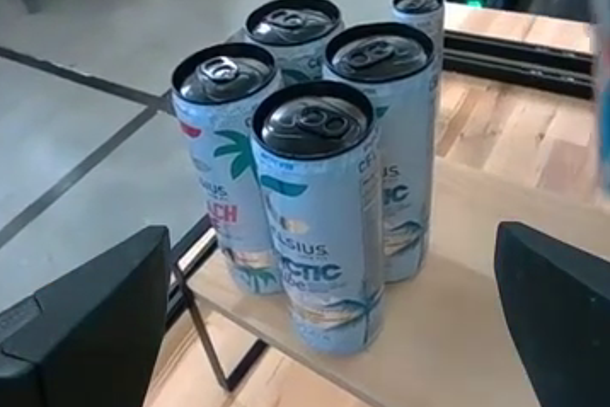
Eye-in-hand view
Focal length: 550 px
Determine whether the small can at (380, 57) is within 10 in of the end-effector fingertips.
yes
